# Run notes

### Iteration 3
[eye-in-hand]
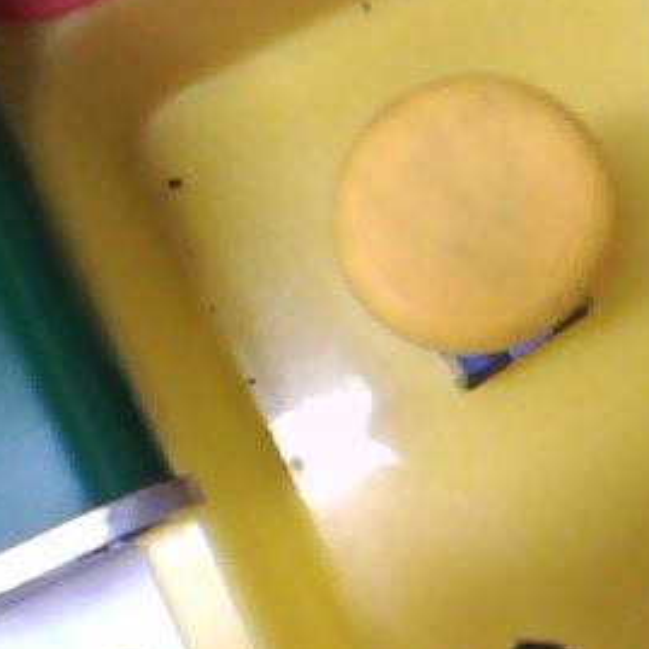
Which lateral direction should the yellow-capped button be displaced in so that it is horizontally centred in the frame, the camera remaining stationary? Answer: left

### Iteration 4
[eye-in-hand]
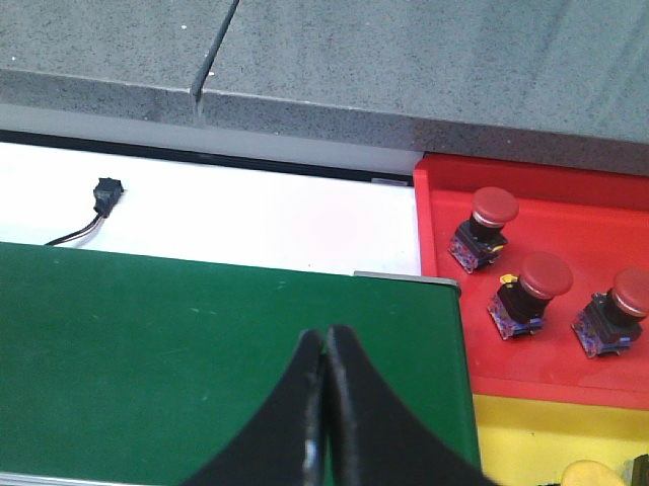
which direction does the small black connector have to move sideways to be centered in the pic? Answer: right
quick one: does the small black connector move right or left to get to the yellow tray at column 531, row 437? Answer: right
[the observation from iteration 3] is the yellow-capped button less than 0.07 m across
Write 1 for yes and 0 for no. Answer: 1
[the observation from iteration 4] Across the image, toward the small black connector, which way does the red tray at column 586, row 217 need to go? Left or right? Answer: left
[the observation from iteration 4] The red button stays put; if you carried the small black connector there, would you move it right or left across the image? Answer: right
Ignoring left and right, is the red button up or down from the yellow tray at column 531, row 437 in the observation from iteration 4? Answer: up
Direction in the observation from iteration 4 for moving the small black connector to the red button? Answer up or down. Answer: down
